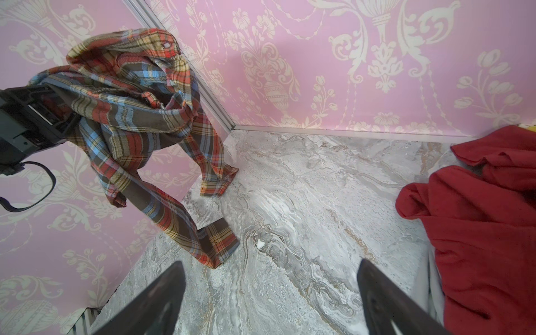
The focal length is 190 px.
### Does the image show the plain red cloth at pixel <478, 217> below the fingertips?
no

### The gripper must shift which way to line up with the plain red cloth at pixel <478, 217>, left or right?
right

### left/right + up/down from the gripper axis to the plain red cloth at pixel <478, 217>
right: 9.7 inches; down: 2.5 inches

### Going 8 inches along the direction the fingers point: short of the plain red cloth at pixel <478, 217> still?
no

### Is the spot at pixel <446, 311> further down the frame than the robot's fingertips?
yes

